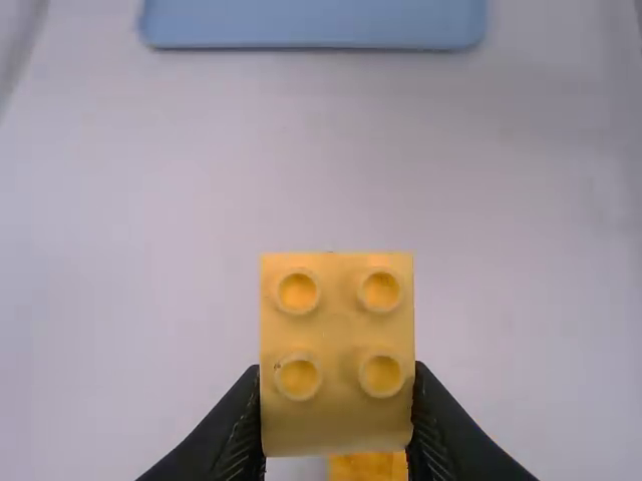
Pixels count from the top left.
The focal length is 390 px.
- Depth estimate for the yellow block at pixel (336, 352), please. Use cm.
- About 8.0 centimeters from the camera.
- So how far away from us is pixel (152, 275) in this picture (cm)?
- The depth is 33.8 centimeters.
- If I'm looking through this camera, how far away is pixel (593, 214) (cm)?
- 32.4 centimeters.
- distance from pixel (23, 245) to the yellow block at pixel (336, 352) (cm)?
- Roughly 40.0 centimeters.
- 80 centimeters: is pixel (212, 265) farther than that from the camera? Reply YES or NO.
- NO.
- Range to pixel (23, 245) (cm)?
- Depth: 36.0 centimeters.
